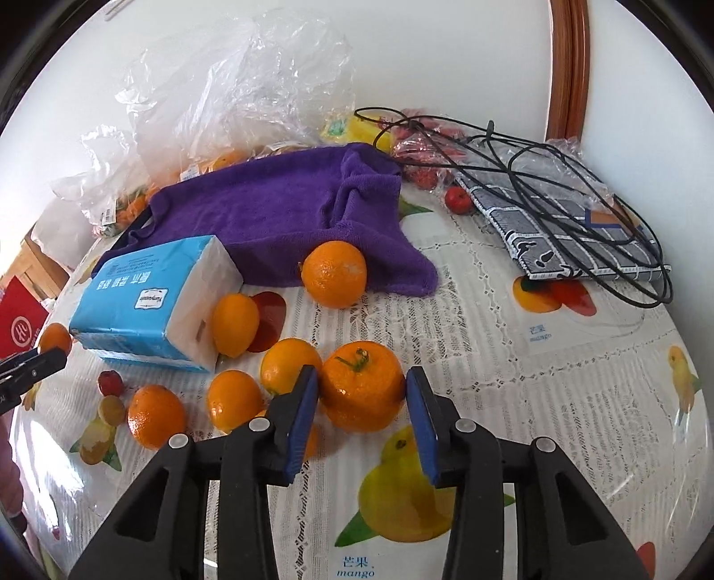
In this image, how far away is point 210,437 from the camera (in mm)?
134

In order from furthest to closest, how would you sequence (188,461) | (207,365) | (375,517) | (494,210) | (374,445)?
1. (494,210)
2. (207,365)
3. (374,445)
4. (375,517)
5. (188,461)

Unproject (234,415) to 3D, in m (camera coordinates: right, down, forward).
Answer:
(-0.065, 0.057, 0.121)

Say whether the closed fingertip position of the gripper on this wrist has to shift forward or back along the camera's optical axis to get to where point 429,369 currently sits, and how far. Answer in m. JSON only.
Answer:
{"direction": "forward", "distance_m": 0.023}

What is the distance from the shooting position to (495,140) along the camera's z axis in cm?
29.6

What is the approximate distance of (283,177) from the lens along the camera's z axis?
1.083 feet

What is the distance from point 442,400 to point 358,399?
0.108 feet

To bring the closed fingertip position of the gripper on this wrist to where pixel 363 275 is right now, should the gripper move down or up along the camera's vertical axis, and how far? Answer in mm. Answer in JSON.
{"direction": "up", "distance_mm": 54}

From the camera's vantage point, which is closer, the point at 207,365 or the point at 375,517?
the point at 375,517

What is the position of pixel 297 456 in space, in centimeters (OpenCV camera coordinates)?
(-1.9, 4.5, 7.0)

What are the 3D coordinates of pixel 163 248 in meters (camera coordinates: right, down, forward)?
(-0.148, -0.041, 0.162)

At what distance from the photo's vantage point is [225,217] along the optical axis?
0.288m

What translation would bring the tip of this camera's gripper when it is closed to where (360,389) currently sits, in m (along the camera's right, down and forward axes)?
(-0.002, -0.003, -0.026)

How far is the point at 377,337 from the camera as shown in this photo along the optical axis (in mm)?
170

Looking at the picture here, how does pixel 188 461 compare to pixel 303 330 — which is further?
pixel 303 330

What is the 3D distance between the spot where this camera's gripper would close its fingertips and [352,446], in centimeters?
3.8

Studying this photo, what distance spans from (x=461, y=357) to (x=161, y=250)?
21.7 centimetres

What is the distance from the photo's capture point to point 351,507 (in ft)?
0.351

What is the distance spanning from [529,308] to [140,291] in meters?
0.263

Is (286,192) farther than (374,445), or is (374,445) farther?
(286,192)

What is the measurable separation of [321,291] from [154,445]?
14.4cm

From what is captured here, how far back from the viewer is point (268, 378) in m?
0.132

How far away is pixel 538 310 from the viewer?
6.47 inches

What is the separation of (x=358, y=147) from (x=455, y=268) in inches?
7.55

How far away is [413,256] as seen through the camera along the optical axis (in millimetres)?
190

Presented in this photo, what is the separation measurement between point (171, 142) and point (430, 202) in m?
0.383

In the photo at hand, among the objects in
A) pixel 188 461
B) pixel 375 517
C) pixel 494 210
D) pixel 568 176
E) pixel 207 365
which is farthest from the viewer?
pixel 568 176
